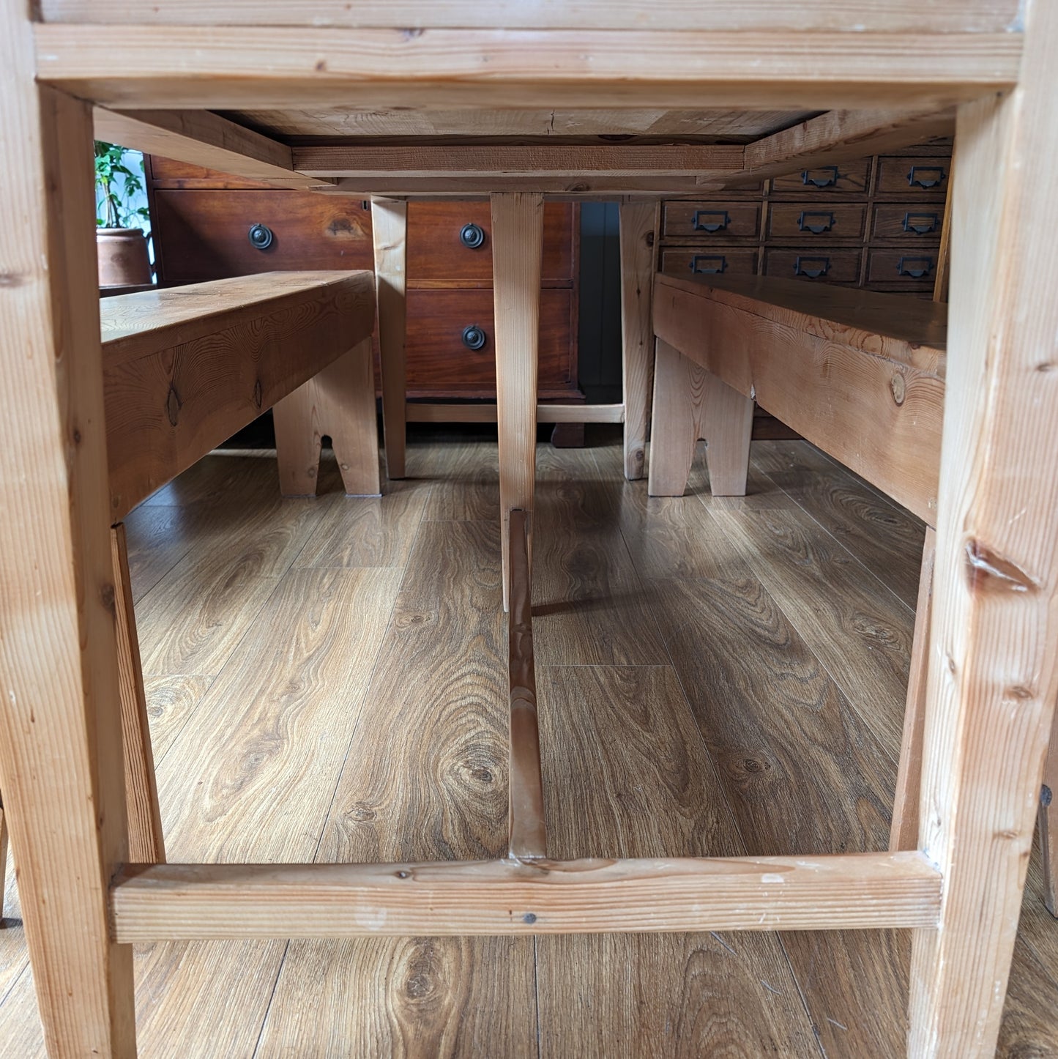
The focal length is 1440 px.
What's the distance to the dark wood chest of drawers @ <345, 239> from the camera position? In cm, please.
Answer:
265.8 cm
